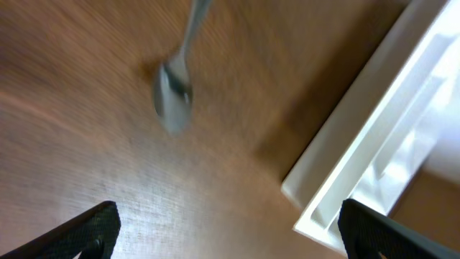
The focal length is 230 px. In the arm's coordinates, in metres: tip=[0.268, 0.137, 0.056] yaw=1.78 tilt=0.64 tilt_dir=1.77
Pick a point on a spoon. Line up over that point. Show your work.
Spoon: at (173, 93)
Where the gripper would land: (161, 142)
Error right in the picture ≈ 0.006 m
Error up in the picture ≈ 0.034 m
Picture right, in the arm's axes = (cos(yaw), sin(yaw)) = (cos(1.78), sin(1.78)) = (-0.208, 0.978)
Picture up, in the arm's axes = (-sin(yaw), cos(yaw)) = (-0.978, -0.208)
Move = error right · picture right + error up · picture up = 0.006 · (-0.208, 0.978) + 0.034 · (-0.978, -0.208) = (-0.035, -0.001) m
New position = tip + move = (0.268, 0.137) + (-0.035, -0.001) = (0.233, 0.136) m
Distance to move = √((-0.035)² + (-0.001)²) = 0.035 m
Lined up before the move (within 0.02 m)? 0.035 ≥ 0.02, so no
